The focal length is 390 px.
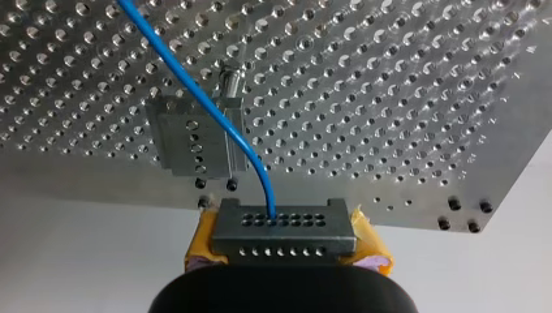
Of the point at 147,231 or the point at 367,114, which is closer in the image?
the point at 367,114

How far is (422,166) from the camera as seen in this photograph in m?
0.345

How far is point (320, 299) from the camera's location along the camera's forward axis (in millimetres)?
79

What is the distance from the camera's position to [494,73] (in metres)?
0.281

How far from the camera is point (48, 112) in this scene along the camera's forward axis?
32.6 cm

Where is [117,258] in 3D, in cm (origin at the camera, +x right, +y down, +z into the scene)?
(-19.4, 11.1, 47.7)

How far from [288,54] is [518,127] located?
0.629 ft

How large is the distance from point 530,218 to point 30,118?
1.703ft

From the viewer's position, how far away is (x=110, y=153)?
0.353 meters

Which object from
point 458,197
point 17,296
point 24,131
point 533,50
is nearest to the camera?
point 533,50

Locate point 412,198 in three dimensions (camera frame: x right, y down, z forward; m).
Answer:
(0.128, 0.030, 0.374)

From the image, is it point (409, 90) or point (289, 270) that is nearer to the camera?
point (289, 270)

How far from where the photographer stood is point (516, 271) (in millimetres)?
480

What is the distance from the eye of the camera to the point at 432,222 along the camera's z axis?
397 millimetres

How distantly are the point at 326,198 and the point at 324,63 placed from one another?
14.5 centimetres

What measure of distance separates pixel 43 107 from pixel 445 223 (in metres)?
0.383

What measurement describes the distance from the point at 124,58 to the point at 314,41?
138 millimetres

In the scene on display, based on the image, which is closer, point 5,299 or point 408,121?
point 408,121

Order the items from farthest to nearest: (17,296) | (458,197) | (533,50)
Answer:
(17,296) → (458,197) → (533,50)

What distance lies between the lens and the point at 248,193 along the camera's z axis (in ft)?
1.261

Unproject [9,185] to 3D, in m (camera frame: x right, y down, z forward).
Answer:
(-0.266, 0.018, 0.390)

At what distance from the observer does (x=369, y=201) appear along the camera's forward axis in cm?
38.0

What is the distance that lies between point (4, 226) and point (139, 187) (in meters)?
0.190
